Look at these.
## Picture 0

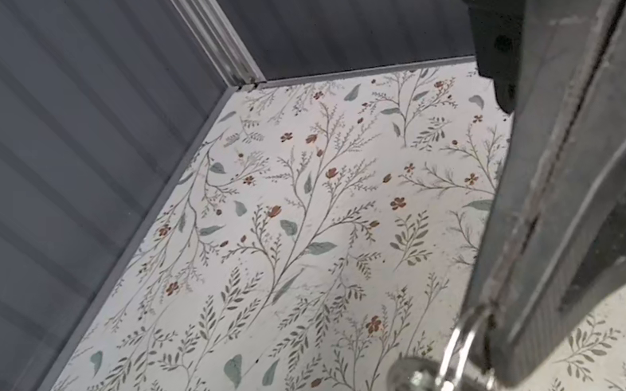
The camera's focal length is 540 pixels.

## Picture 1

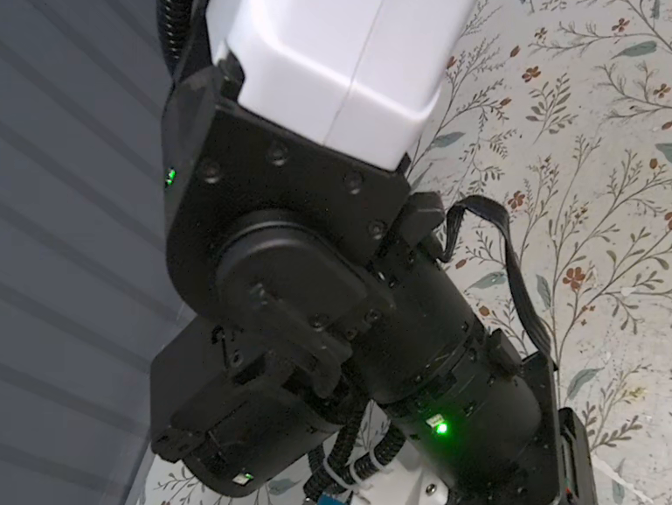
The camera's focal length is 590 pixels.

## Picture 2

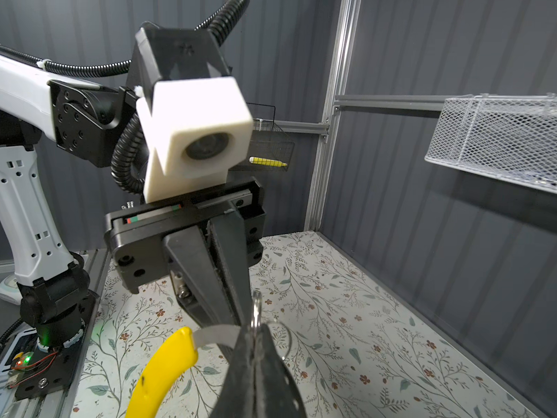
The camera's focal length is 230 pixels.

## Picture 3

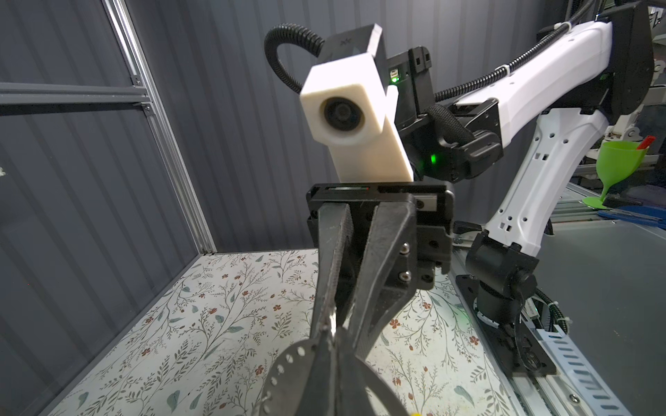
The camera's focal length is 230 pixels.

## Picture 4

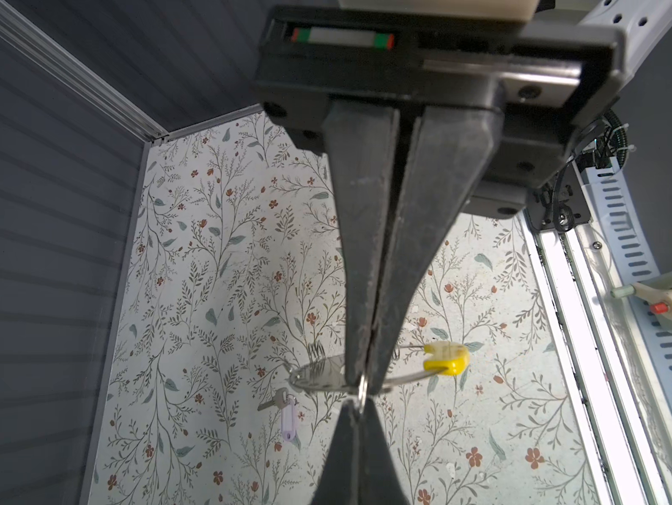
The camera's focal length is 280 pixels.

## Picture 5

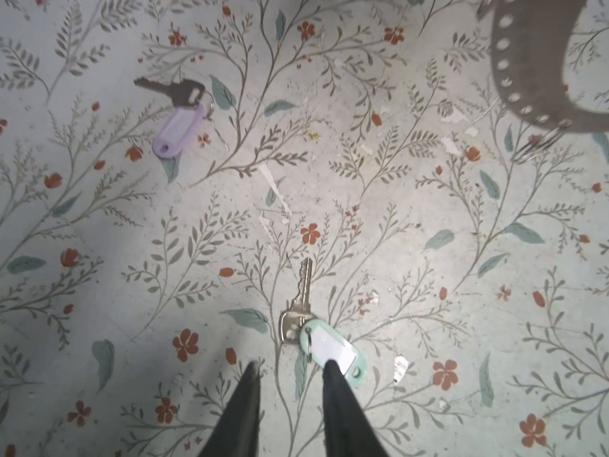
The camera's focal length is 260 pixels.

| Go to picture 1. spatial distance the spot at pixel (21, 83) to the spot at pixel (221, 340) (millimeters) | 446 |
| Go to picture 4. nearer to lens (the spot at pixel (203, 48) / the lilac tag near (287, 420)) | lilac tag near (287, 420) |
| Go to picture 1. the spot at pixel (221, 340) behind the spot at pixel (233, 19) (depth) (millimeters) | 69 |
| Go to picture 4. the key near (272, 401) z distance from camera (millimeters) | 423 |
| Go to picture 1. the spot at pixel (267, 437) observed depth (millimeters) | 236 |
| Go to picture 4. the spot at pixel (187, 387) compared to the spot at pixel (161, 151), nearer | spot at pixel (187, 387) |
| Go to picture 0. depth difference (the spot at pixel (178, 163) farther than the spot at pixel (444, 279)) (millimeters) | 348 |
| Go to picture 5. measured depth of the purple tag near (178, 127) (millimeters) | 182 |
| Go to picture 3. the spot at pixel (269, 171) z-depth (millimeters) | 690 |
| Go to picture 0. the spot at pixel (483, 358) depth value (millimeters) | 85 |
